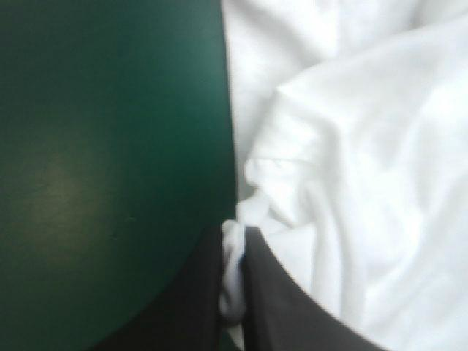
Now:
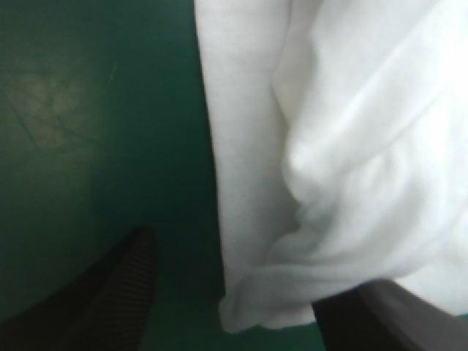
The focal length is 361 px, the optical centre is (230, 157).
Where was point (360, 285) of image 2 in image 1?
on the gripper
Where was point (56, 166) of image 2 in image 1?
out of view
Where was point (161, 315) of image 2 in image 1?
out of view
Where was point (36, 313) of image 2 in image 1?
on the gripper
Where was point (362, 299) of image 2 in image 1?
on the gripper
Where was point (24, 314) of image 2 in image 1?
on the gripper
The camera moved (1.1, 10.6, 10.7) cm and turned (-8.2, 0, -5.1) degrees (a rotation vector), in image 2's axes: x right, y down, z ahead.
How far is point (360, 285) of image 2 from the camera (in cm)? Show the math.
In image 1: it moves with the camera, so can't triangulate
Depth ≈ 8.2 cm
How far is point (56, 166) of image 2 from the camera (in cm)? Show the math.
In image 1: out of view, so can't triangulate
Depth ≈ 11.3 cm
